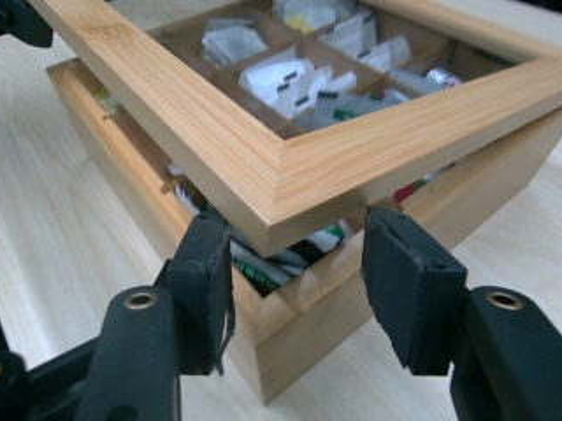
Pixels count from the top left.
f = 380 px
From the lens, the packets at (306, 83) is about 24.0 cm away.
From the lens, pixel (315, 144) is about 10.5 cm away.
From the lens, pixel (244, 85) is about 23.8 cm away.
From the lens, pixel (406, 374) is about 18.5 cm away.
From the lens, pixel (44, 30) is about 20.3 cm away.
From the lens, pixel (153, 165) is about 17.5 cm away.
